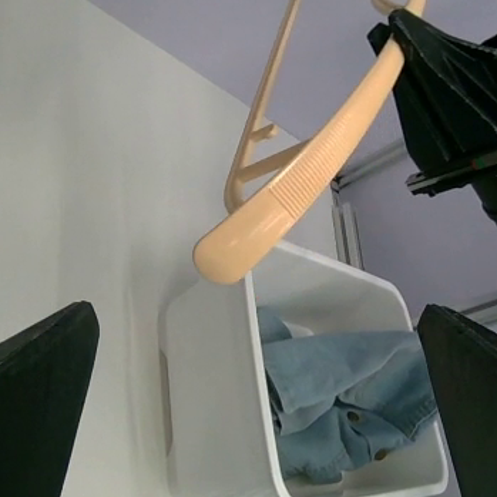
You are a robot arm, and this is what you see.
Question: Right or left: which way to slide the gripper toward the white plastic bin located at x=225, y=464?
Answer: Confirmed: left.

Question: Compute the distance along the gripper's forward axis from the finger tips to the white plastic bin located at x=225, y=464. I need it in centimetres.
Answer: Estimated 9.9 centimetres.

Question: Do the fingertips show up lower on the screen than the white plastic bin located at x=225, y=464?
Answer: No.

